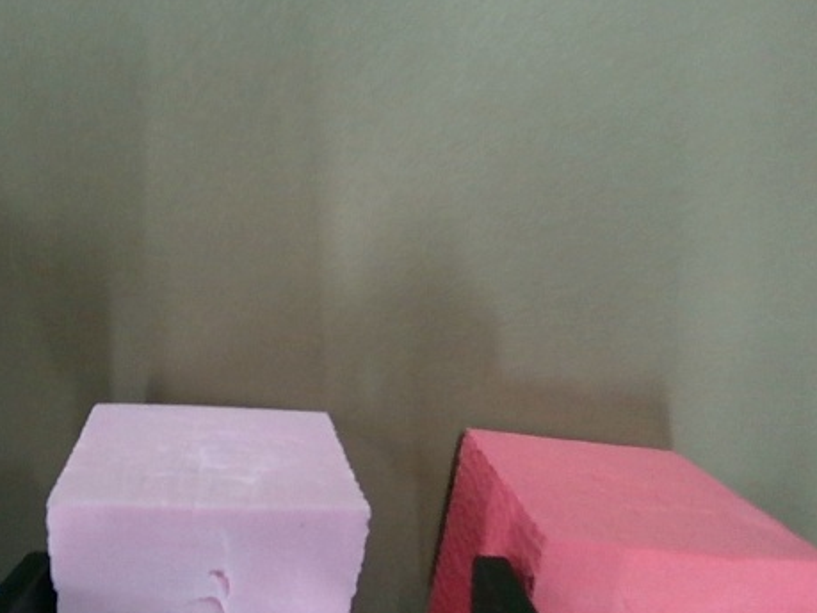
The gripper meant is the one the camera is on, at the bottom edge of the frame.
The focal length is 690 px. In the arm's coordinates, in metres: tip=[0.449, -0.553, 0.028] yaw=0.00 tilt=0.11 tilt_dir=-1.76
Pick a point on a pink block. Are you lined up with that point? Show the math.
Pink block: pixel (210, 583)
Where the gripper would land: (268, 594)
Error right in the image: about -0.008 m
Error up in the image: about 0.021 m
Image right, in the arm's axes = (cos(yaw), sin(yaw)) = (cos(0.00), sin(0.00)) = (1.000, 0.000)
Image up, in the arm's axes = (-sin(yaw), cos(yaw)) = (0.000, 1.000)
Move = error right * image right + error up * image up = -0.008 * (1.000, 0.000) + 0.021 * (0.000, 1.000) = (-0.008, 0.021) m
Goal = tip + move = (0.449, -0.553) + (-0.008, 0.021) = (0.441, -0.532) m
Distance to move = sqrt((-0.008)^2 + 0.021^2) = 0.022 m
Lined up (within 0.02 m)? 0.022 >= 0.02, so no
